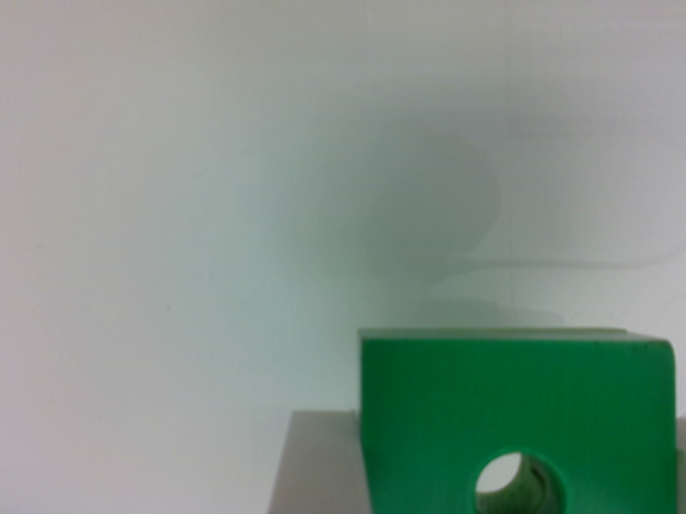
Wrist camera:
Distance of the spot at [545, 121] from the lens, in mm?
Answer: ~202 mm
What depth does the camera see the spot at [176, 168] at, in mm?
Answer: ~200 mm
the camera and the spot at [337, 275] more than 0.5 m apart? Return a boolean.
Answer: false
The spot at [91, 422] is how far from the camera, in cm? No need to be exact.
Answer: ~20 cm
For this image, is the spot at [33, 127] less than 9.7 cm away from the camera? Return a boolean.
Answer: false
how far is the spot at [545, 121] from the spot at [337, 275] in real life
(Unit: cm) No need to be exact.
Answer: ~8 cm
